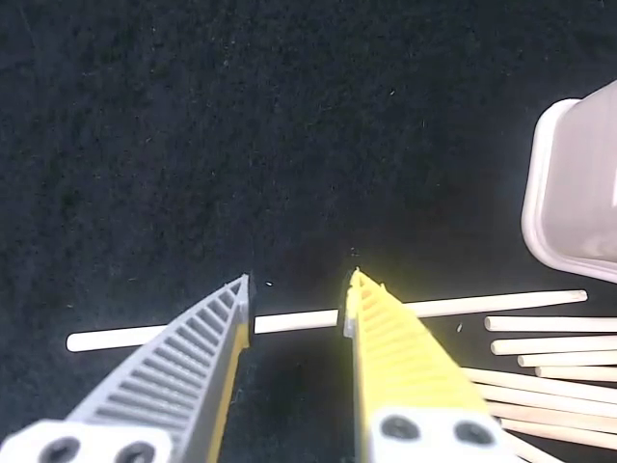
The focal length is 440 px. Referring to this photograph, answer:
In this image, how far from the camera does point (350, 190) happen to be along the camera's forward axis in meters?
0.175

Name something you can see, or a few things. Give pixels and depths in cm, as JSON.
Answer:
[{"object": "single chopstick", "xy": [463, 305], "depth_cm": 17.2}]

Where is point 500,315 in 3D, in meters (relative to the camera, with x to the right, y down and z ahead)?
(0.080, 0.036, 0.174)

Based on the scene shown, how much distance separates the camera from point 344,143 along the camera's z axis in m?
0.178

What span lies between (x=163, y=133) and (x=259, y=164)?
0.128 ft

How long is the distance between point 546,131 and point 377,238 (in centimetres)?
8.4

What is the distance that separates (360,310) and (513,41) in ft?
0.488

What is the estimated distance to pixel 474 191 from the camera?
0.180 meters

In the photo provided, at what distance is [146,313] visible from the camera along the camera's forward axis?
0.161m

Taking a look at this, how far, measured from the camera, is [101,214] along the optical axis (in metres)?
0.165

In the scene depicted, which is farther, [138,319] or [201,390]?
[138,319]

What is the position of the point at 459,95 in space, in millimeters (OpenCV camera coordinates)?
(68, -55, 185)

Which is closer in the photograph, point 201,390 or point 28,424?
point 201,390

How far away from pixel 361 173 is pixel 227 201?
0.179 feet

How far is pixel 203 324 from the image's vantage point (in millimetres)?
107

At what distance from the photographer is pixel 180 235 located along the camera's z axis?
0.166m

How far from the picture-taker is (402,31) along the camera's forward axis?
187mm
